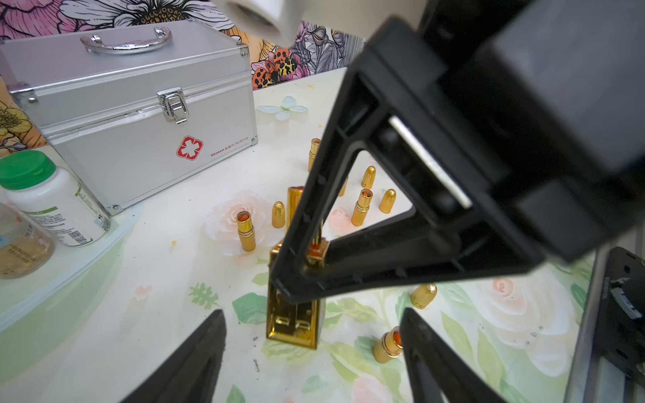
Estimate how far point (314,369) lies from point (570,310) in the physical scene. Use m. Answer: 0.335 meters
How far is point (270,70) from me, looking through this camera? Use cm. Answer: 64.8 centimeters
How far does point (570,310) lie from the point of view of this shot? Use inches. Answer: 11.4 inches
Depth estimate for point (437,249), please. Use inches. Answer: 2.4 inches
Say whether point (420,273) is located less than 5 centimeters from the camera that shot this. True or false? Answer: false
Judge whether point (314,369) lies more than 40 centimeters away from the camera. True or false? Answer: false
